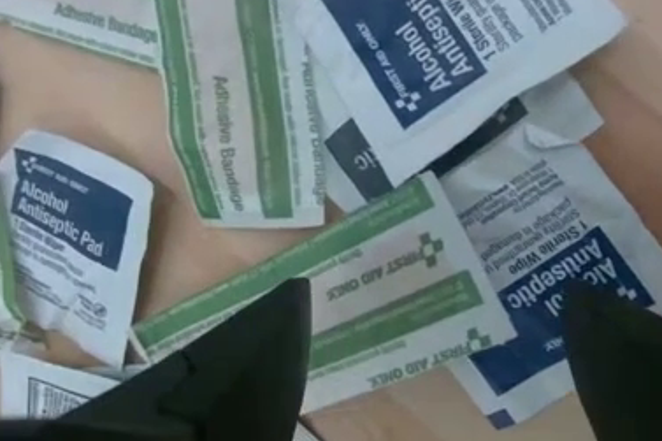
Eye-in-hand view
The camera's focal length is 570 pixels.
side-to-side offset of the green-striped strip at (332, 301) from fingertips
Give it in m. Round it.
0.02 m to the left
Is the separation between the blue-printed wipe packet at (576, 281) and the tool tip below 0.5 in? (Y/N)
N
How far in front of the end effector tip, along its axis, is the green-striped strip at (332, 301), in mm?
12 mm
